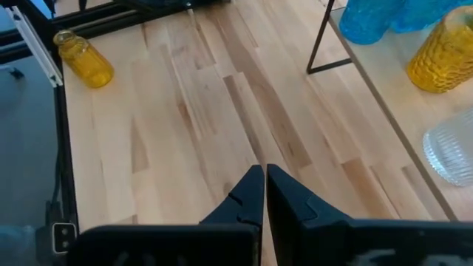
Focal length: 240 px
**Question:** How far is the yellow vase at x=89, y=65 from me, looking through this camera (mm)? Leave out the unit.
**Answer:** 454

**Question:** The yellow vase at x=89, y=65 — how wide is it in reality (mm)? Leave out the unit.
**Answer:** 56

